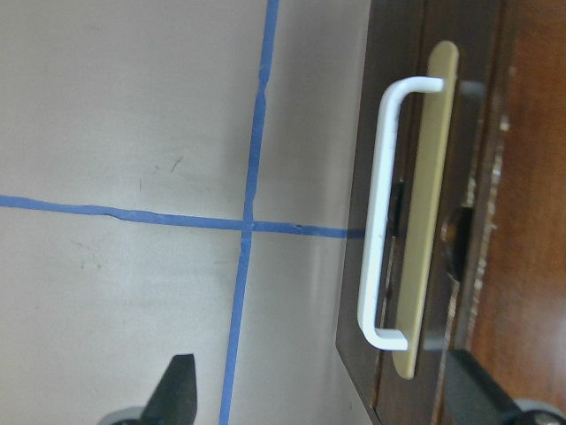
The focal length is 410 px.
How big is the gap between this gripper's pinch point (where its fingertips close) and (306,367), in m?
0.304

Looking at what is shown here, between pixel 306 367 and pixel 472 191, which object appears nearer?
pixel 472 191

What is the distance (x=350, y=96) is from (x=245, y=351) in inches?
11.00

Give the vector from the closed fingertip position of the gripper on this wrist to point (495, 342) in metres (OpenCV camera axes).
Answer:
(0.097, 0.009, 0.053)

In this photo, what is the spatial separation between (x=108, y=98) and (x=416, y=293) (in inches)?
11.79

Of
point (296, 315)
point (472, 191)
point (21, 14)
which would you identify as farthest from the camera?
point (296, 315)

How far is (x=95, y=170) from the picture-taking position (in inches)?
14.59

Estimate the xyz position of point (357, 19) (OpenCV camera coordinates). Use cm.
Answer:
(6.6, -17.9, 37.6)

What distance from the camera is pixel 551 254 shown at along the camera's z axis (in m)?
0.210

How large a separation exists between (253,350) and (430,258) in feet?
0.829

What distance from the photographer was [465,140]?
21.2 cm

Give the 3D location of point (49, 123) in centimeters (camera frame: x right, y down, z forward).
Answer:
(-20.5, -7.9, 35.7)

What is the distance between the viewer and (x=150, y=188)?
38.1 cm

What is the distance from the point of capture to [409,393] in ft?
0.857

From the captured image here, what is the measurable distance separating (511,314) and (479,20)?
15.0cm

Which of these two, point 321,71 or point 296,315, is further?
point 296,315

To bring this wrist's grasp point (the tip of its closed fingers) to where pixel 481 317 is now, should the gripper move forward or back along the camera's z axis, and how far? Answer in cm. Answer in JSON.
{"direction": "forward", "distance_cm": 4.7}

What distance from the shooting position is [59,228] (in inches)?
14.81

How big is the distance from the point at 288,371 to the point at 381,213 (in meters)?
0.257

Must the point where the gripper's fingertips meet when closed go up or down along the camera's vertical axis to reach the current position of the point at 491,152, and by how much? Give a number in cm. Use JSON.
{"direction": "up", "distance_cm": 8.6}

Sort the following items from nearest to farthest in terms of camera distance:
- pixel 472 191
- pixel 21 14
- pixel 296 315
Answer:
pixel 472 191 < pixel 21 14 < pixel 296 315

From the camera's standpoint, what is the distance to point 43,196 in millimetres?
368

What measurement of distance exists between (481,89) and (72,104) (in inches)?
12.74

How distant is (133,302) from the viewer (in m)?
0.401

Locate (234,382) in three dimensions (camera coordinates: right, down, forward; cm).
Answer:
(-5.4, 17.8, 43.5)

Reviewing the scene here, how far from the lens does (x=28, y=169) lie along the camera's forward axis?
0.362m

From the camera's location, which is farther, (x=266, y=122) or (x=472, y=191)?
(x=266, y=122)
